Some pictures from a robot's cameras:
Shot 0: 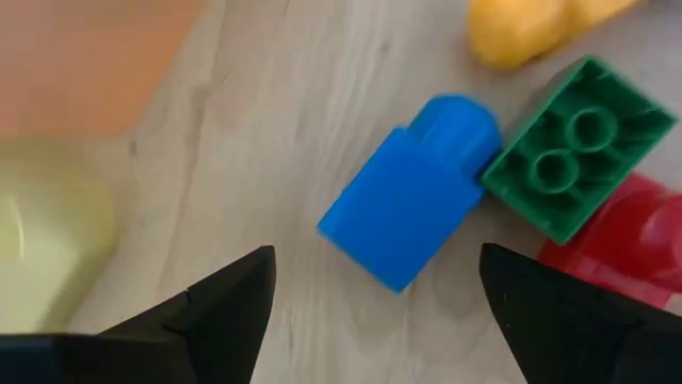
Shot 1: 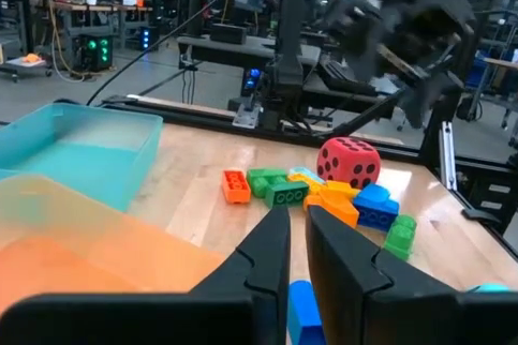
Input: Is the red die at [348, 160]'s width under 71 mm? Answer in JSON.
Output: {"result": false}
